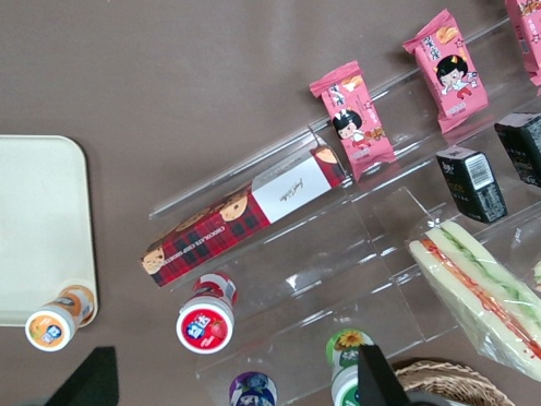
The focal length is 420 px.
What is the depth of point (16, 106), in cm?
53.0
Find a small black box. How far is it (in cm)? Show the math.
Location: (467, 172)
Endpoints: (456, 146), (488, 223)
Apparent size = √((488 − 456)² + (223 − 146)²) = 83 px
Real size ≈ 8.1 cm
Distance = focal length × real size ÷ apparent size = 420 × 8.1 ÷ 83 = 41.0 cm
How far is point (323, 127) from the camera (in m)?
0.522
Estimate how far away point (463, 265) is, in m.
0.370
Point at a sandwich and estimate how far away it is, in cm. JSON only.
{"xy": [511, 325], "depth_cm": 33.7}
